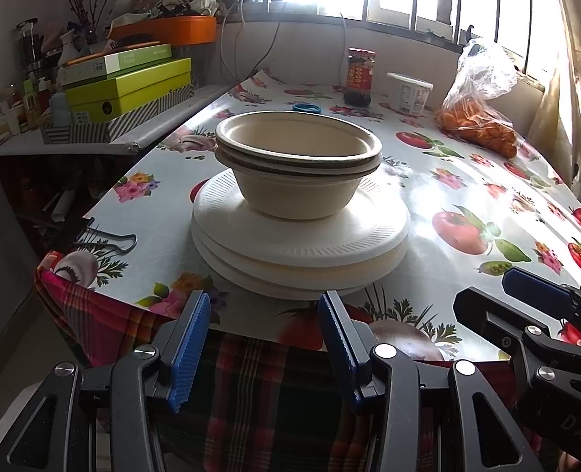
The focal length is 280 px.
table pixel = (423, 193)
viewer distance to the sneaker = not in view
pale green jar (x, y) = no pale green jar visible
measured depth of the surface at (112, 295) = 0.16 m
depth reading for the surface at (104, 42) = 0.48 m
